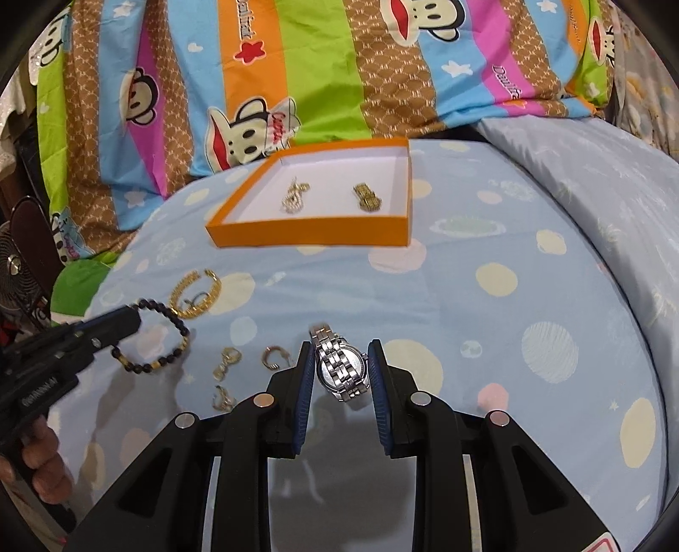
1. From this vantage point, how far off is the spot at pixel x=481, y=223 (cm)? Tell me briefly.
The range from the camera to the spot at pixel x=481, y=223 is 22.3 centimetres.
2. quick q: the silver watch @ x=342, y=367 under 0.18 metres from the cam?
yes
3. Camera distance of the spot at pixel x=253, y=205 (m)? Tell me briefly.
The spot at pixel x=253, y=205 is at a depth of 0.321 metres.
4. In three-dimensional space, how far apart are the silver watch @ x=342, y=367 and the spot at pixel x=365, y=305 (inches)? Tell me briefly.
The distance separating the silver watch @ x=342, y=367 and the spot at pixel x=365, y=305 is roughly 2.8 inches.
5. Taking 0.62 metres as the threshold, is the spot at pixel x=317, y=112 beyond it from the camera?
no
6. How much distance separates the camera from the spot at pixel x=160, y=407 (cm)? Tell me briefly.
The spot at pixel x=160, y=407 is at a depth of 15.6 centimetres.
